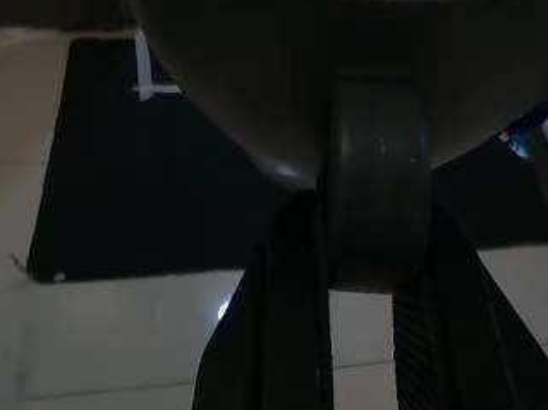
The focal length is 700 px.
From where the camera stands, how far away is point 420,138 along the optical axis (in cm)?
8.2

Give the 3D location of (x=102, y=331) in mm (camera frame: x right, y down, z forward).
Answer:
(-239, 175, 996)

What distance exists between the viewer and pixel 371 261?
8.1cm

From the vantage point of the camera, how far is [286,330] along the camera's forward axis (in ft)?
0.25

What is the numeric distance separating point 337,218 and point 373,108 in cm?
1.4

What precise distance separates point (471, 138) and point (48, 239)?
110.2 centimetres

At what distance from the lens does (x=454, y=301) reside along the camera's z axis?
3.21 inches

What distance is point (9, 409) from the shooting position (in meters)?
0.91

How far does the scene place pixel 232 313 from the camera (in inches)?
3.43

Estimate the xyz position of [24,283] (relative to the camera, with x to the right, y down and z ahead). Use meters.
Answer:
(-0.372, 0.116, 1.061)

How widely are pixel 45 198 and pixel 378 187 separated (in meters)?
1.21

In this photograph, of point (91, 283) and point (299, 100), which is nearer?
point (299, 100)

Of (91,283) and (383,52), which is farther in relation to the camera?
(91,283)

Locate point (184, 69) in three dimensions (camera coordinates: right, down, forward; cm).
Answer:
(-1.4, -2.1, 10.9)

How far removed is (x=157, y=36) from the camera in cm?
10.8

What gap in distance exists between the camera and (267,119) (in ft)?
0.34

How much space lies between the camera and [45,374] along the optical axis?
37.18 inches

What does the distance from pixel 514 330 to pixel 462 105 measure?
3.3 centimetres

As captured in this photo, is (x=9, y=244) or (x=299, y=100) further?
(x=9, y=244)

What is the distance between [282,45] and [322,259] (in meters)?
0.03
